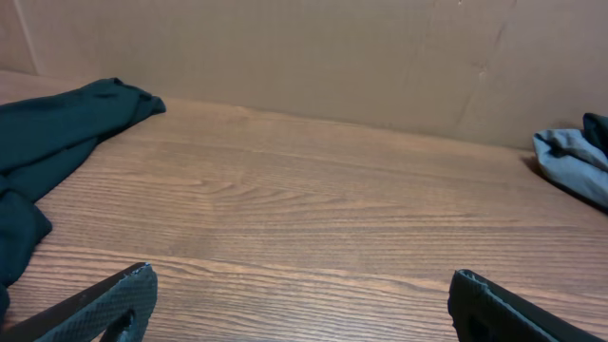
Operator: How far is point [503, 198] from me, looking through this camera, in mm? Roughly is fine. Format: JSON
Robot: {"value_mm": 483}
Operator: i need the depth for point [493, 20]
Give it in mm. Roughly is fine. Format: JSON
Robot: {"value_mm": 538}
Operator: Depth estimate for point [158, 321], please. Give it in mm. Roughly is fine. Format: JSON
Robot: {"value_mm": 232}
